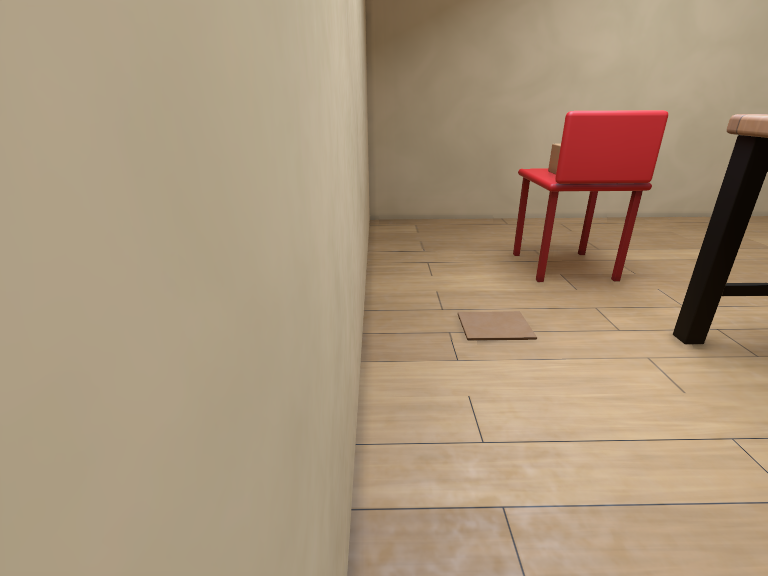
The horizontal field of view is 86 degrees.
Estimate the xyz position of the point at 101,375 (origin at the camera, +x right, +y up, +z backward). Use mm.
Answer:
(-64, -20, -94)

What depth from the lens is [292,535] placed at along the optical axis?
0.29 m

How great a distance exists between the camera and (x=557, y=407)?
45.50 inches

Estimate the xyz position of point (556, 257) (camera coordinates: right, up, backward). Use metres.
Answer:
(0.935, 0.165, -2.245)

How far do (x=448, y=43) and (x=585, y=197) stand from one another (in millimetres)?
1397

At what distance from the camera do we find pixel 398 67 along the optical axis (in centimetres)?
257.6

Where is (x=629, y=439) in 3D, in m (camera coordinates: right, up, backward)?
(0.620, -0.382, -1.046)

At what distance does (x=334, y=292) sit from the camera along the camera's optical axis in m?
0.59

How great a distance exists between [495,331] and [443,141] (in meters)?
1.69

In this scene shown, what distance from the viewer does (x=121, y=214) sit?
10.2cm

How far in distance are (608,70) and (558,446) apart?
255.3 centimetres

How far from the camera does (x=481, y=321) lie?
158.0 cm

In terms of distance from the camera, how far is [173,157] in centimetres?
12.9

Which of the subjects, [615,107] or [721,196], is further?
[615,107]

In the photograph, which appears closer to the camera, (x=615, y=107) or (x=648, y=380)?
(x=648, y=380)

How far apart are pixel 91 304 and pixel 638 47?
10.836ft

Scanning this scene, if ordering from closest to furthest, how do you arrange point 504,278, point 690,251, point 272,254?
1. point 272,254
2. point 504,278
3. point 690,251

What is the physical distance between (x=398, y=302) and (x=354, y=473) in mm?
892

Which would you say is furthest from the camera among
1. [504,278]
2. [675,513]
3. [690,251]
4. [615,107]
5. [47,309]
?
[615,107]

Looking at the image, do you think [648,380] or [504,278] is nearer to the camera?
[648,380]

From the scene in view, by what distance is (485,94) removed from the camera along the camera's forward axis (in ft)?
8.68

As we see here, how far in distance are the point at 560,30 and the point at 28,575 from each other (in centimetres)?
312.9

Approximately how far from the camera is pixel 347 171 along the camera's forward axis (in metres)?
0.86
